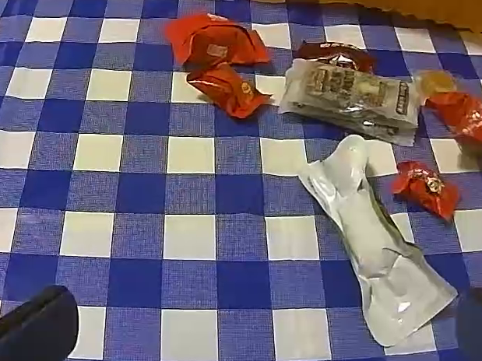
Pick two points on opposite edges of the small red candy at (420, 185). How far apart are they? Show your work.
True size ≈ 4.0 cm
Opposite edges: (397, 174), (457, 203)
Apparent size = √((457 - 397)² + (203 - 174)²) = 67 px
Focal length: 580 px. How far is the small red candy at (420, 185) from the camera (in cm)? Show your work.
Depth = focal length · true size / apparent size = 580 · 4.0 / 67 = 34.6 cm
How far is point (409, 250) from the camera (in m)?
0.282
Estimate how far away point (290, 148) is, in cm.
35.6
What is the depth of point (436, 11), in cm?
43.6
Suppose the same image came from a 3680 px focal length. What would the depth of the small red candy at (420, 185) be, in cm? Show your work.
Depth = focal length · true size / apparent size = 3680 · 4.0 / 67 = 219.7 cm
